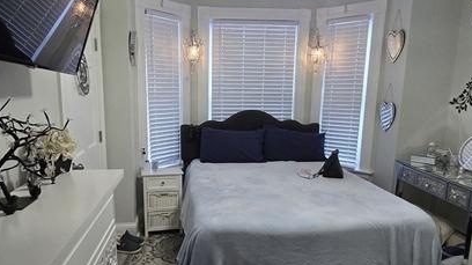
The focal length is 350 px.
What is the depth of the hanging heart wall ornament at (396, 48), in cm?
355.9
